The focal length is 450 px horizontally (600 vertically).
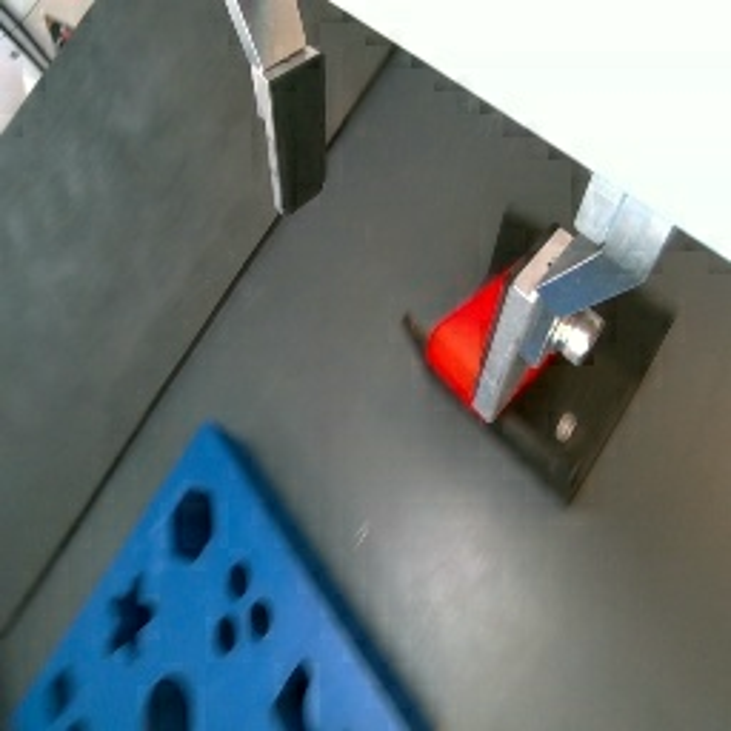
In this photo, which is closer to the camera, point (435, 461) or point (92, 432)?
point (435, 461)

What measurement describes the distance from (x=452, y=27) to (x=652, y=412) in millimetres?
277

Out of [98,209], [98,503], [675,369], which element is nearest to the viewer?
[675,369]

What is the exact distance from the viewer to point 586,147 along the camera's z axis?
7.0cm

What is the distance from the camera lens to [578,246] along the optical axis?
0.098 metres

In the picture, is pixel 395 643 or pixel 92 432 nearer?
pixel 395 643

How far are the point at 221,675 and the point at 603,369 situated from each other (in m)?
0.295

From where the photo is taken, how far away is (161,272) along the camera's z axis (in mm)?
429

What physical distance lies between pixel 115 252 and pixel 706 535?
48.3cm

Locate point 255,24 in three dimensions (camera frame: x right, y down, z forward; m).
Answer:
(-0.030, -0.077, 0.132)

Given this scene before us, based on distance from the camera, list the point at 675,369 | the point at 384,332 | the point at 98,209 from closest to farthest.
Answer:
the point at 675,369 → the point at 384,332 → the point at 98,209

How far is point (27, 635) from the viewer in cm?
42.6

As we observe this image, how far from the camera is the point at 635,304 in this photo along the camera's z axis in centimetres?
27.5

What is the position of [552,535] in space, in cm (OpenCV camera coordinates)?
(12.6, 8.1, 28.7)

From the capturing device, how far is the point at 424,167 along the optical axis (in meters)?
0.409

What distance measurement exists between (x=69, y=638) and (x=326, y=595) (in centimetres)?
21.4

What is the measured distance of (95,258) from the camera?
412mm

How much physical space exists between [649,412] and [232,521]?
0.939 feet

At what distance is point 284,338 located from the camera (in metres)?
0.413

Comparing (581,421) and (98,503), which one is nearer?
(581,421)

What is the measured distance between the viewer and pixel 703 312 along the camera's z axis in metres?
0.291

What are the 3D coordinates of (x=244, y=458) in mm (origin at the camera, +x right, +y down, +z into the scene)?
(-91, 55, 362)

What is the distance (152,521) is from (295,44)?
0.298 m
